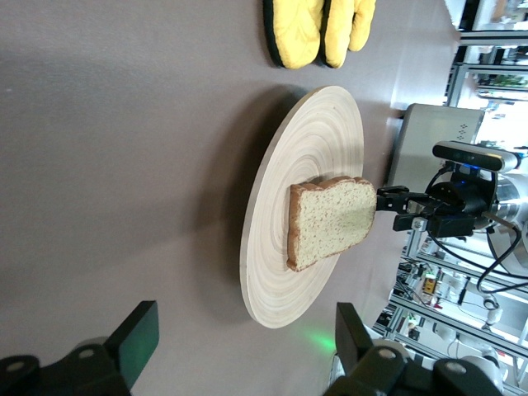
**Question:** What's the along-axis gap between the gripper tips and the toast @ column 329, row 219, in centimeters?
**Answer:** Something like 28.4 cm.

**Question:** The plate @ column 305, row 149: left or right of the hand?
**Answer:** Right.

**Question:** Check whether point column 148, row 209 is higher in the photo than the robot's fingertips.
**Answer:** Yes.

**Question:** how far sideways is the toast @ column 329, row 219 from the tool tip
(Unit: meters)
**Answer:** That's 0.097 m to the right.

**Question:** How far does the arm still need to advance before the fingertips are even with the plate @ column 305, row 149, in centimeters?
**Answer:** It's 23.5 cm.

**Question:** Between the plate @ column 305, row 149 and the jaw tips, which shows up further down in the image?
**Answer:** In the image, the jaw tips appear further down.

